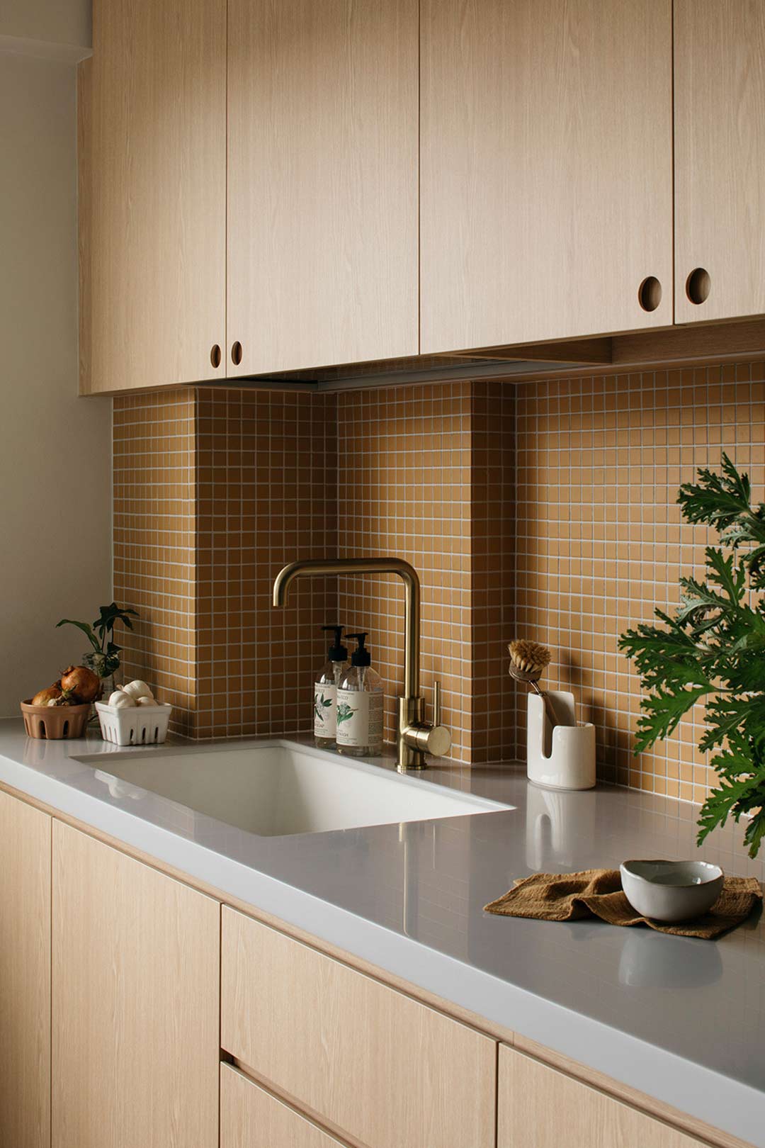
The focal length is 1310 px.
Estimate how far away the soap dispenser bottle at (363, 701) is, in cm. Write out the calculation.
Edge pixels: (359, 631), (359, 756)
Real size ≈ 22.7 cm
Size in pixels = 756 − 631 = 125 px
Depth = focal length × real size / size in pixels = 1310 × 22.7 / 125 = 237.9 cm
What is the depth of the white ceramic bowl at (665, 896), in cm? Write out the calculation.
Edge pixels: (621, 885), (723, 885)
Real size ≈ 10.6 cm
Size in pixels = 723 − 621 = 102 px
Depth = focal length × real size / size in pixels = 1310 × 10.6 / 102 = 136.1 cm
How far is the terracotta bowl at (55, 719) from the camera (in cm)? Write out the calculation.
Edge pixels: (21, 712), (90, 714)
Real size ≈ 13.3 cm
Size in pixels = √((90 − 21)² + (714 − 712)²) = 69 px
Depth = focal length × real size / size in pixels = 1310 × 13.3 / 69 = 252.5 cm
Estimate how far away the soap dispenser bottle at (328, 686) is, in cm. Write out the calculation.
Edge pixels: (337, 624), (320, 747)
Real size ≈ 23.3 cm
Size in pixels = √((337 − 320)² + (747 − 624)²) = 124 px
Depth = focal length × real size / size in pixels = 1310 × 23.3 / 124 = 246.2 cm
